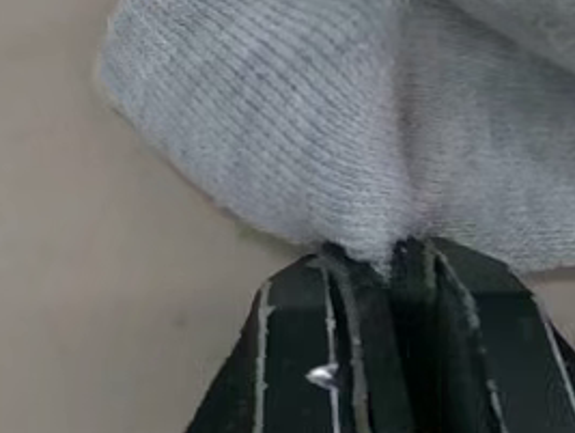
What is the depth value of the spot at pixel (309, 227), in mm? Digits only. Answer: 100
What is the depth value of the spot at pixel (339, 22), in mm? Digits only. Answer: 102
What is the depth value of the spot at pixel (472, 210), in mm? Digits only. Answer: 99
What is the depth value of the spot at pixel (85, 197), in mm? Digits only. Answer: 104
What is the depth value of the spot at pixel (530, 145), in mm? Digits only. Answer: 99
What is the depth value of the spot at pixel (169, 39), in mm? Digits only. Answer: 109
